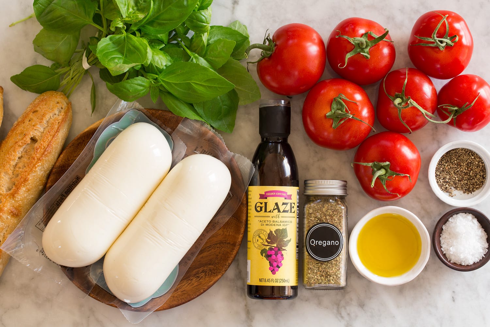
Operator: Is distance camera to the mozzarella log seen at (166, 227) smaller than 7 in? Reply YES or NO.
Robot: NO.
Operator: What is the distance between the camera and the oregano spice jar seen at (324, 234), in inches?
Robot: About 18.5 in.
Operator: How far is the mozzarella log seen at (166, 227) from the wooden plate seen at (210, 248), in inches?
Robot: About 2.9 in.
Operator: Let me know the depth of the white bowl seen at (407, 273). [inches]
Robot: About 19.0 in.
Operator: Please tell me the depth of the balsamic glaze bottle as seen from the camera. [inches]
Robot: About 18.2 in.
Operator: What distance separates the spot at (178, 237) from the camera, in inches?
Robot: About 17.2 in.
